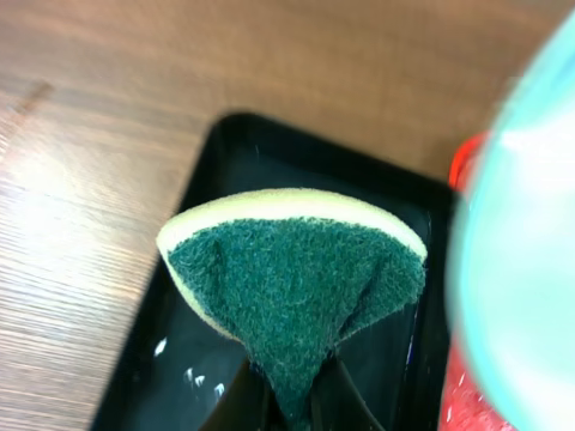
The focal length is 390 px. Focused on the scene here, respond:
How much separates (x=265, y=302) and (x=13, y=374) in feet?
0.760

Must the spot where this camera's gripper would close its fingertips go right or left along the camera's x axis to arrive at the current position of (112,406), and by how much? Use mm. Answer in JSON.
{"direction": "left", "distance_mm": 97}

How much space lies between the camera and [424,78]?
347mm

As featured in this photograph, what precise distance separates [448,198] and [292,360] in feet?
0.765

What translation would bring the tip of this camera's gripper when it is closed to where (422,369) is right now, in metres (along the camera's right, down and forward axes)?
(0.088, 0.068, 0.159)

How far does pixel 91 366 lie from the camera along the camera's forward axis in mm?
237

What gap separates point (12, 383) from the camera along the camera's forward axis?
22.8 centimetres

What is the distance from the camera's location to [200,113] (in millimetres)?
299

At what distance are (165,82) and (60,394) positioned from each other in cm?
22.5

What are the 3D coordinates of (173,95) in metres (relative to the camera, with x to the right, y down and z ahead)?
(-0.088, -0.092, 0.299)

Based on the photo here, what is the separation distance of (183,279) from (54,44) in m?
0.301

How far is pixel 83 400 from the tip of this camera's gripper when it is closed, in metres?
0.198

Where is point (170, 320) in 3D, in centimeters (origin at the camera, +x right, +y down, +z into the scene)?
(-7.5, 6.7, 24.9)

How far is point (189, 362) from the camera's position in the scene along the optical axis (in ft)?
0.802

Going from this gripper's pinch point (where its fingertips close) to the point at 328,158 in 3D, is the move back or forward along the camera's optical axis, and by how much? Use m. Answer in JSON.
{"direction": "forward", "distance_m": 0.183}

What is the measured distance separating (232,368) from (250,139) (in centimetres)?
15.7

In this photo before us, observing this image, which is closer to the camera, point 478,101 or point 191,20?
point 191,20

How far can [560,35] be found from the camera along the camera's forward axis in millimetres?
395

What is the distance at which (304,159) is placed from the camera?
28.7 centimetres

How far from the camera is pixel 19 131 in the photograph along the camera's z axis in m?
0.271

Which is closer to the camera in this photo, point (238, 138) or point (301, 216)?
point (301, 216)

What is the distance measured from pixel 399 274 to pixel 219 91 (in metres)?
0.263

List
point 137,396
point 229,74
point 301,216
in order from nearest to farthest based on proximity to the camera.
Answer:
point 301,216
point 137,396
point 229,74

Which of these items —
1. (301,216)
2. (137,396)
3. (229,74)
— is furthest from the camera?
(229,74)

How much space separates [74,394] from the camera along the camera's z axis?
23.2 centimetres

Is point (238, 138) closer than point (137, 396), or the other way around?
point (137, 396)

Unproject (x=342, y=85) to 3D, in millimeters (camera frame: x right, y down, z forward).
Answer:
(46, -110, 329)
